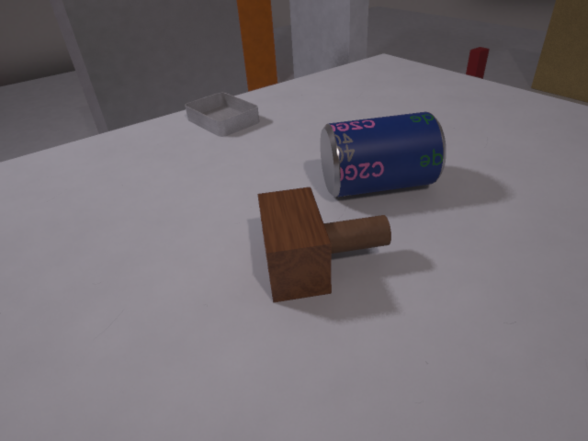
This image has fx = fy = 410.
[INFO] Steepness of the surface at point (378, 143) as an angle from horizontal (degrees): 45 degrees
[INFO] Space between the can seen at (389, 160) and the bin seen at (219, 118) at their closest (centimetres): 17 cm
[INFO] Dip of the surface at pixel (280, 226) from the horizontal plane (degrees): 0 degrees
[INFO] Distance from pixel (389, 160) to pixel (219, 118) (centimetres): 32 cm
